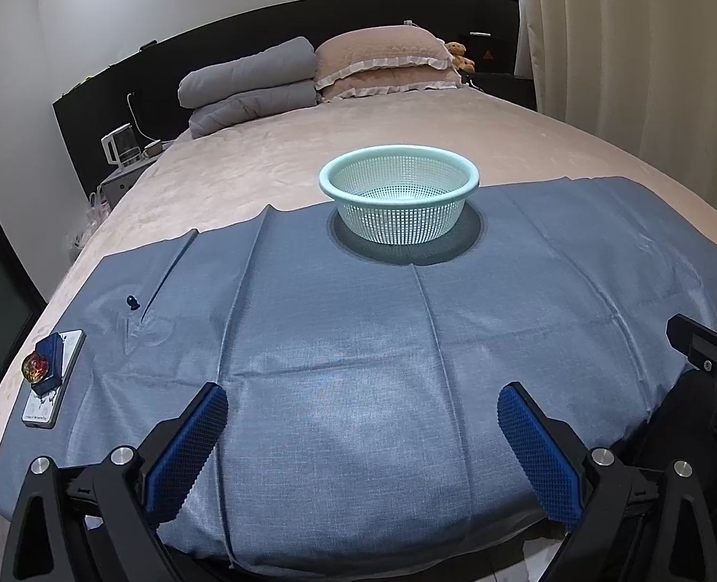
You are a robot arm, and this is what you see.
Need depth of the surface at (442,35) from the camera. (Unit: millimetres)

1503 millimetres.

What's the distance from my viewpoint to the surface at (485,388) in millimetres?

264 millimetres.

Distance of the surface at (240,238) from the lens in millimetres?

487 millimetres.

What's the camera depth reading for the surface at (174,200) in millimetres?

700 millimetres.

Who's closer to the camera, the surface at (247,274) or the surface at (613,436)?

The surface at (613,436).

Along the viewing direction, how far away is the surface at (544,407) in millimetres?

245 millimetres.

